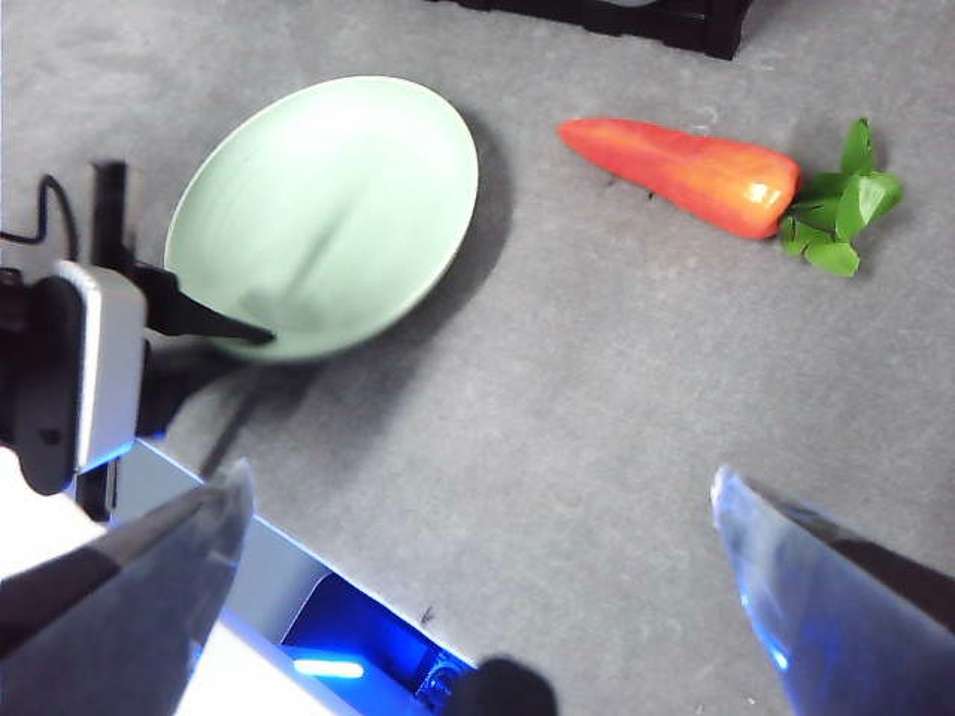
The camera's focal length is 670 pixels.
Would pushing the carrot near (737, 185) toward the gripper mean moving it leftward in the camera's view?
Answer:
yes
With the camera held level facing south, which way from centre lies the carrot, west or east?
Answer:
west
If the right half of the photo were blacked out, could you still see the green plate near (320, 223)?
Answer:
yes
